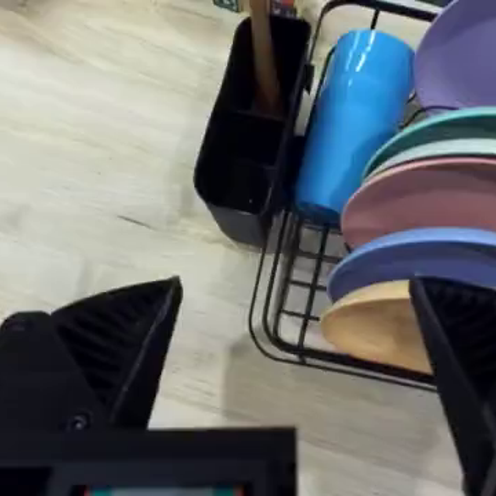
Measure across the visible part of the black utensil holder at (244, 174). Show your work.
Actual size ≈ 5.9 cm
Edge pixels: (210, 113), (292, 137)
Apparent size = √((292 - 210)² + (137 - 113)²) = 85 px
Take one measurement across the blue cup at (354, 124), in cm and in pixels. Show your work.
Actual size ≈ 15.8 cm
Edge pixels: (322, 222), (384, 35)
Apparent size = √((384 - 322)² + (222 - 35)²) = 197 px
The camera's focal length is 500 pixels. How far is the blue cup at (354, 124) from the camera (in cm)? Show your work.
Depth = focal length × actual size / apparent size = 500 × 15.8 / 197 = 40.1 cm
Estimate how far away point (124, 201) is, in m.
0.46
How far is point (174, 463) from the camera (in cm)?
10.1
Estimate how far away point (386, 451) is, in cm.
41.4
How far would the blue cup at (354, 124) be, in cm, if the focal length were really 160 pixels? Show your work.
Depth = focal length × actual size / apparent size = 160 × 15.8 / 197 = 12.8 cm
